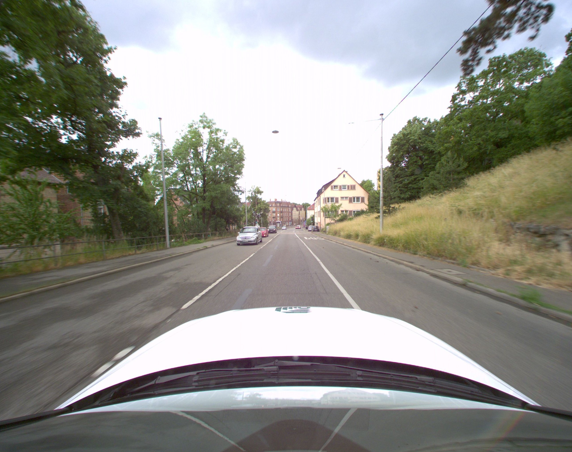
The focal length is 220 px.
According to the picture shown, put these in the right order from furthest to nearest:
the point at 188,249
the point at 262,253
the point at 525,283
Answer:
the point at 188,249, the point at 262,253, the point at 525,283

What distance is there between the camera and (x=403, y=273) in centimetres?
700

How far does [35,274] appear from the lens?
7.36 meters

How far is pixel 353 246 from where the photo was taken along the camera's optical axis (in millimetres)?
15240

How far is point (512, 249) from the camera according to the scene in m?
6.93

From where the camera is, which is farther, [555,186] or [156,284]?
[555,186]

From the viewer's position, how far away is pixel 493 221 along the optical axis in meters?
9.65

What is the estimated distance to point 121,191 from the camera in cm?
1242

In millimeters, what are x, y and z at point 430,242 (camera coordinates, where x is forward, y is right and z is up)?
(8608, 5867, -671)

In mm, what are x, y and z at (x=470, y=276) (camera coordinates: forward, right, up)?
(5883, 5117, -1381)

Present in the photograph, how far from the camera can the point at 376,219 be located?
22983 mm

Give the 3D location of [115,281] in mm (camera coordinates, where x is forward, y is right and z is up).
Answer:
(6700, -5203, -1686)

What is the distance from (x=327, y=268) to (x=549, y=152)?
51.2 ft

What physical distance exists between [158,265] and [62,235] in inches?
611

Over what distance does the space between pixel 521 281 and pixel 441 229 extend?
3800mm

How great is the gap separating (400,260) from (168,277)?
8.63 m

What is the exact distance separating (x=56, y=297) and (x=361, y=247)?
13531 millimetres

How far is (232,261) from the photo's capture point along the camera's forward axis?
9.74 m

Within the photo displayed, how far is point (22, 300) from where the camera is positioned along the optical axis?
526 cm

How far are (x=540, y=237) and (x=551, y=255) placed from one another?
224cm

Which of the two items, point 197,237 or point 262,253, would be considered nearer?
point 262,253

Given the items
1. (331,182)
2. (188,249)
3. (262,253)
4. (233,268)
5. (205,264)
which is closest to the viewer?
(233,268)

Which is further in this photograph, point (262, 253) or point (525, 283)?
point (262, 253)
